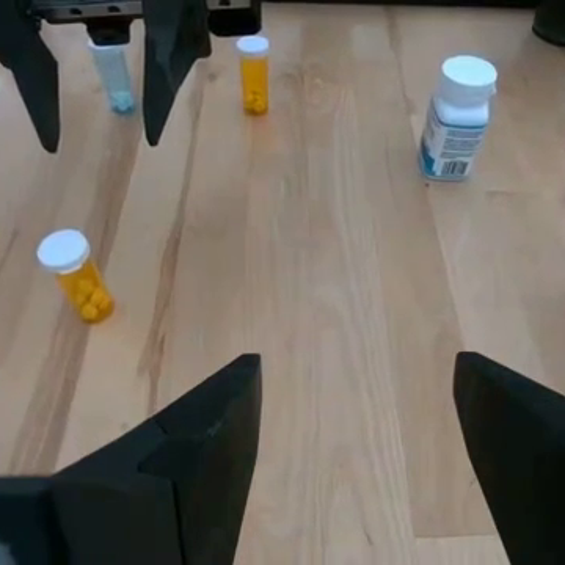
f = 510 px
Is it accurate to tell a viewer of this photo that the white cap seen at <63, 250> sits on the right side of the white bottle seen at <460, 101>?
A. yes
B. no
B
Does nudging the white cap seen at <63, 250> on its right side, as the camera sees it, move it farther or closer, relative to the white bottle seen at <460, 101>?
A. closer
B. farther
B
